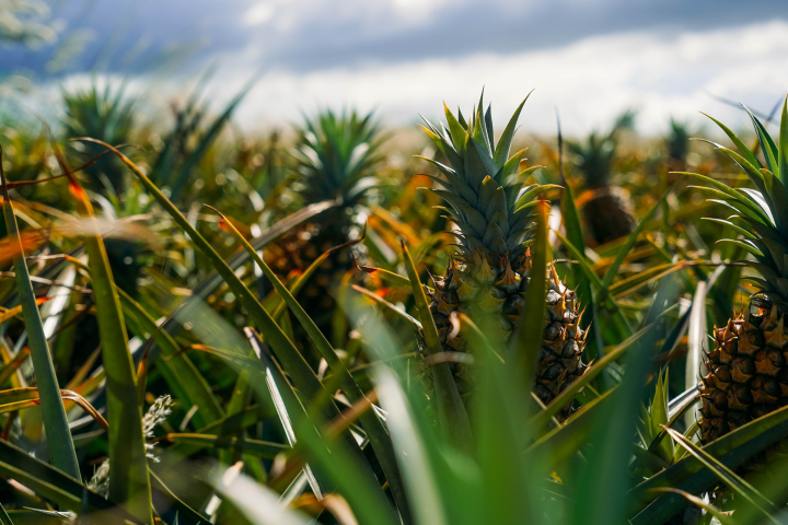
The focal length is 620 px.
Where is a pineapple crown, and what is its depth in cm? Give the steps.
Position in the image: (485, 182)
Opposite edges: (461, 112), (511, 258)
Apparent span = √((511 - 461)² + (258 - 112)²) = 154 px
Real span ≈ 14.0 cm
Depth = focal length · real span / apparent span = 620 · 14.0 / 154 = 56.4 cm
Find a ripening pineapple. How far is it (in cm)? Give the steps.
Position in the image: (497, 252)
Opposite edges: (444, 105), (545, 403)
Apparent span = √((545 - 444)² + (403 - 105)²) = 315 px
Real span ≈ 28.0 cm
Depth = focal length · real span / apparent span = 620 · 28.0 / 315 = 55.1 cm
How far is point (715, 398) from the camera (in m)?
0.524
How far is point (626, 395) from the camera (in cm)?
35.3
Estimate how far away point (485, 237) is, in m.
0.564
